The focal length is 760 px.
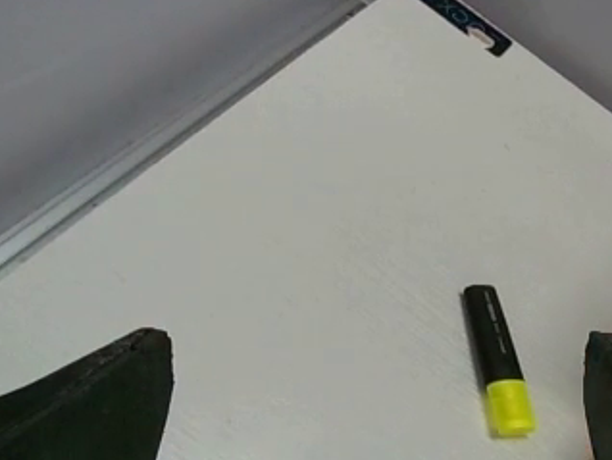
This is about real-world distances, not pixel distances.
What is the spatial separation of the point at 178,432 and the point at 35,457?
12.71 inches

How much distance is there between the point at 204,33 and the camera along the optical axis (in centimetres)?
56.1

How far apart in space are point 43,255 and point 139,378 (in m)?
0.337

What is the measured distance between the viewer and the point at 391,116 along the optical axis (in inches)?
23.37

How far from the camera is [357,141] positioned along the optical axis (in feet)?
1.866

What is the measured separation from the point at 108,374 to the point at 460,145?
0.505m

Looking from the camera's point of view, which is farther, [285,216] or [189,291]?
[285,216]

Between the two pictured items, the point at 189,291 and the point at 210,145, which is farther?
the point at 210,145

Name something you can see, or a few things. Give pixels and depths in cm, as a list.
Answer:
- yellow cap (510, 410): 45.1 cm

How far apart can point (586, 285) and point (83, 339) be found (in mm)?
352

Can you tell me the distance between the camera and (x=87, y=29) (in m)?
0.448

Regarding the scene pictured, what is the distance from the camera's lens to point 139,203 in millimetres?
489

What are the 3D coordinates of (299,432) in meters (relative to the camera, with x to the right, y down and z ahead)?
(-0.003, 0.115, 0.427)

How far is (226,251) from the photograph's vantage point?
48.5 centimetres

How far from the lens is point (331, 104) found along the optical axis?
58.4cm

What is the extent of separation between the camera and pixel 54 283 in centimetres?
44.4

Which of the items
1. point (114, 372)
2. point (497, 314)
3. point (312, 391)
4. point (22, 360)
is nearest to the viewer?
point (114, 372)

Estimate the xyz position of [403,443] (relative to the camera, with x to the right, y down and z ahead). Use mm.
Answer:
(58, 126, 438)
